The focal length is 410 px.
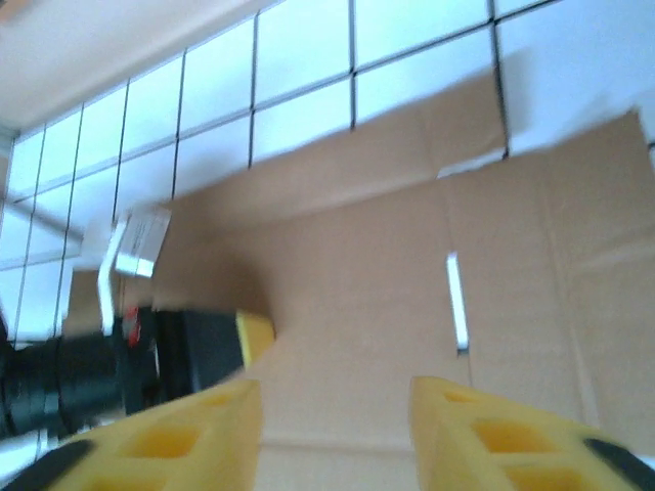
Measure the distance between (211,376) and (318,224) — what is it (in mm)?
126

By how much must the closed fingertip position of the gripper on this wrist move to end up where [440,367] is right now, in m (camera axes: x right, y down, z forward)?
(0.064, 0.034, 0.141)

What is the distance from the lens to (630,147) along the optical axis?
7.98 inches

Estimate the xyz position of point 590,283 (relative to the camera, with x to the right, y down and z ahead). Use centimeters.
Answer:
(13.3, 1.7, 20.2)

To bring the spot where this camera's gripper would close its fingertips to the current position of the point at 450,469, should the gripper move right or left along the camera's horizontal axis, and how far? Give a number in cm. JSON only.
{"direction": "right", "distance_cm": 1.8}

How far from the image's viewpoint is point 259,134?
1.128ft

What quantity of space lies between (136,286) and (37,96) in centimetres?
37.9

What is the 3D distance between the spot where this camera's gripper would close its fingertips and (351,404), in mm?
178

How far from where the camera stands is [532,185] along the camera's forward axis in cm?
22.4

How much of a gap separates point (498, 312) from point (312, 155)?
0.570 ft

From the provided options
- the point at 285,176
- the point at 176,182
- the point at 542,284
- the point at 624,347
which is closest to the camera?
the point at 624,347

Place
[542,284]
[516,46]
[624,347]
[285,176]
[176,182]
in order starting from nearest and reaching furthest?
[624,347] < [542,284] < [516,46] < [285,176] < [176,182]

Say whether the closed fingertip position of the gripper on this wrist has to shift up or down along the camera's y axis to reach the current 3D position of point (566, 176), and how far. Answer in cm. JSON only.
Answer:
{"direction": "up", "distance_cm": 7.4}

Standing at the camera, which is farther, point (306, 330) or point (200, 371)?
point (306, 330)

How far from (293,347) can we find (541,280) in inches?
6.56

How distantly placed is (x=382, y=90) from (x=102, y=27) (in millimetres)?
351

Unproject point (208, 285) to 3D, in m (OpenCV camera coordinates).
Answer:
(-0.102, 0.031, 0.346)

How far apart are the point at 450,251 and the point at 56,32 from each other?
0.496m

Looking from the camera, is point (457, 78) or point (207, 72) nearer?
point (457, 78)

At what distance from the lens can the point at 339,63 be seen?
1.020ft

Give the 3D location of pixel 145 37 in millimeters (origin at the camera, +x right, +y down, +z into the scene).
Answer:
(-205, -241, 453)

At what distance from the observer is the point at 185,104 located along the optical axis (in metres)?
0.407

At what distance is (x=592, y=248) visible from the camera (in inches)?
8.04

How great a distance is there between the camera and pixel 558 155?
0.219 meters

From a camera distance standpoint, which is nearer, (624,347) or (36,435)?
(624,347)

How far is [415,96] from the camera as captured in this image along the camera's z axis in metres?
0.272

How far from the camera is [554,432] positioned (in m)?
0.064
